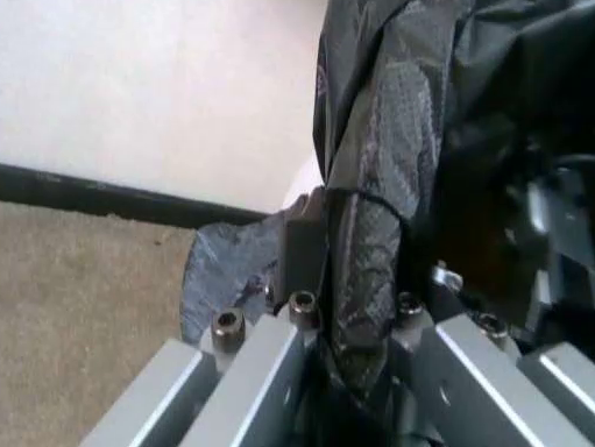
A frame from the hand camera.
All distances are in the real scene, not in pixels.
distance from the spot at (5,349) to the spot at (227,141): 0.34 m
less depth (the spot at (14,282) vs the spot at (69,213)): the spot at (14,282)
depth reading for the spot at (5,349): 0.46 m
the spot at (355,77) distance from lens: 0.11 m
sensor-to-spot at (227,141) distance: 0.56 m
